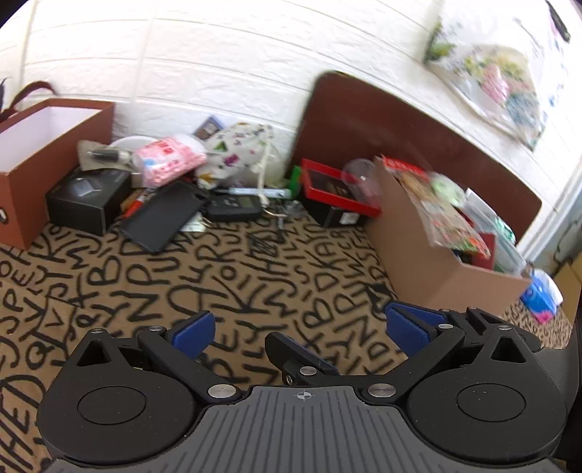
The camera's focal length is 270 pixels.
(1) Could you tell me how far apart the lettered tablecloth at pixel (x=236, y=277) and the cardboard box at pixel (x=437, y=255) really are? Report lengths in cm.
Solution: 25.0
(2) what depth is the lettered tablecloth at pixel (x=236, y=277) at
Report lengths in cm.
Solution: 30.9
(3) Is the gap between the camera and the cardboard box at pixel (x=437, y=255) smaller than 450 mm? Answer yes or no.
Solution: yes
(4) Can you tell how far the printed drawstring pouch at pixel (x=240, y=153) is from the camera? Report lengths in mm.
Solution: 388
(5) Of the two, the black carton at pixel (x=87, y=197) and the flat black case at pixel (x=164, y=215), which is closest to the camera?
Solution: black carton
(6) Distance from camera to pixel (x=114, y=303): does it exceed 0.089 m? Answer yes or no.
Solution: yes
